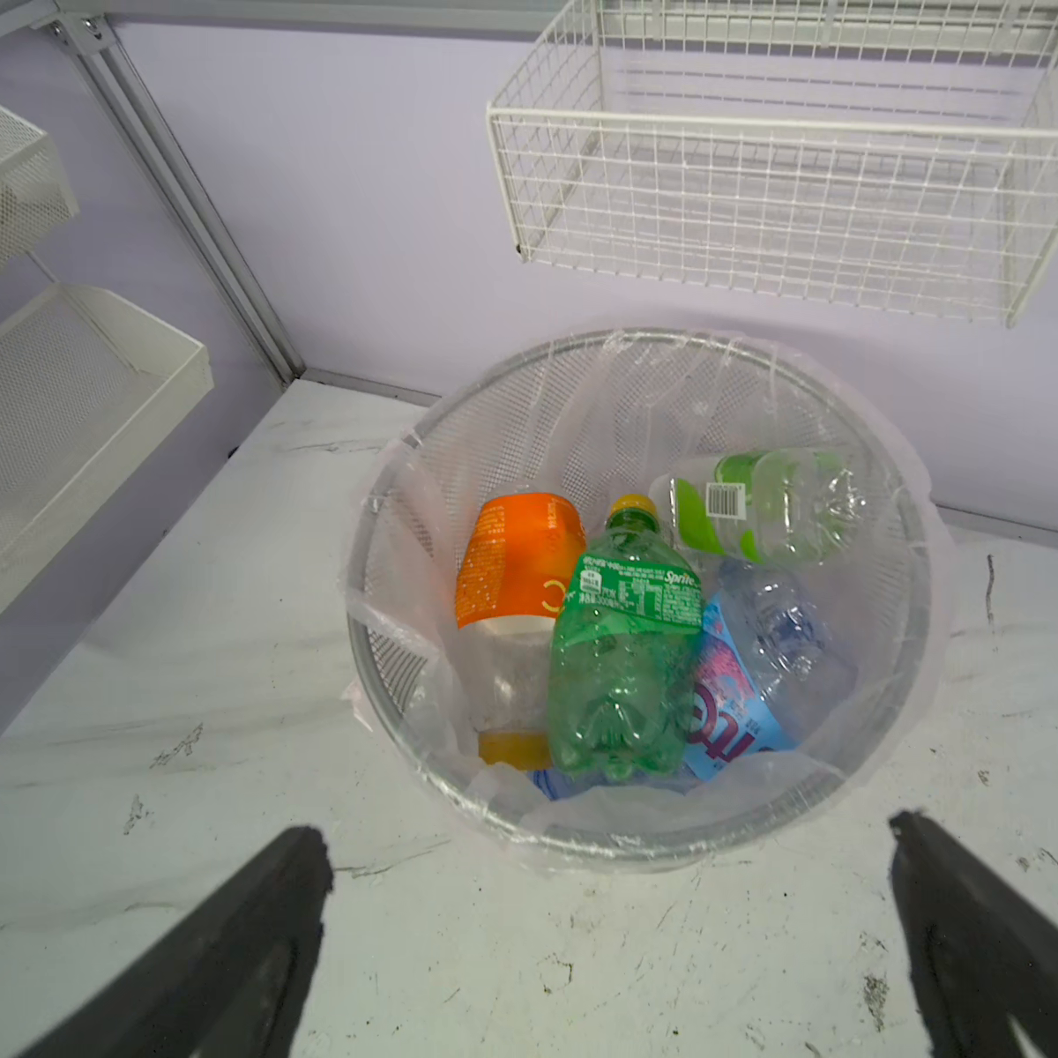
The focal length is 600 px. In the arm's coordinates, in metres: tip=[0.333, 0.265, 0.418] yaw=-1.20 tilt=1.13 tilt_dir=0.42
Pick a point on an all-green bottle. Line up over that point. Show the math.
All-green bottle: pixel (625, 637)
Spot straight below the gripper: (663, 964)
Error right in the image ≈ -0.003 m
Error up in the image ≈ 0.113 m
Image right, in the arm's axes = (cos(yaw), sin(yaw)) = (cos(-1.20), sin(-1.20)) = (0.362, -0.932)
Image up, in the arm's axes = (-sin(yaw), cos(yaw)) = (0.932, 0.362)
Move = error right * image right + error up * image up = -0.003 * (0.362, -0.932) + 0.113 * (0.932, 0.362) = (0.104, 0.044) m
Target = tip + move = (0.333, 0.265) + (0.104, 0.044) = (0.437, 0.309) m
Distance to move = sqrt(0.104^2 + 0.044^2) = 0.113 m
Lined up before the move (within 0.02 m)? 0.113 >= 0.02, so no
